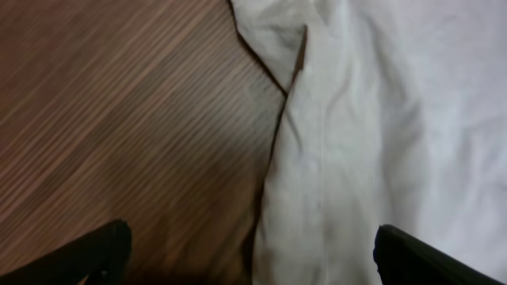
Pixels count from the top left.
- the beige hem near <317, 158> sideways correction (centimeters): 4.2 to the right
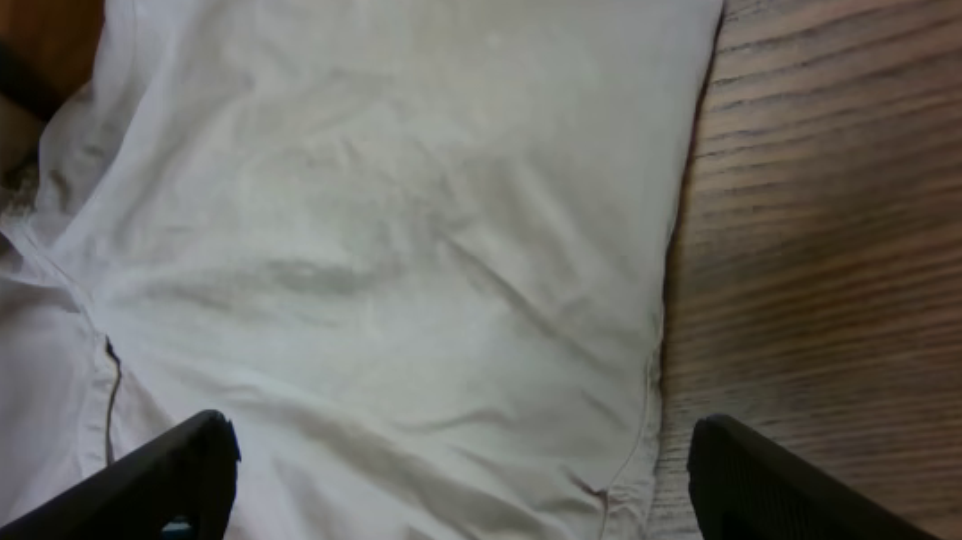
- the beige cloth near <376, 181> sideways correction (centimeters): 3.7 to the left
